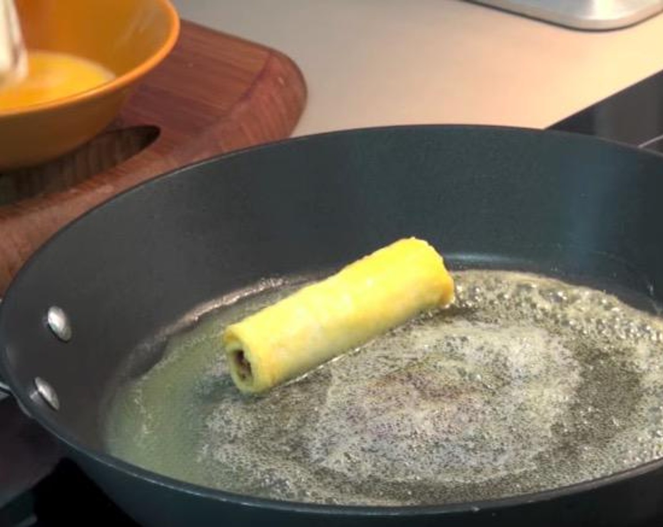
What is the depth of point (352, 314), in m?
0.756
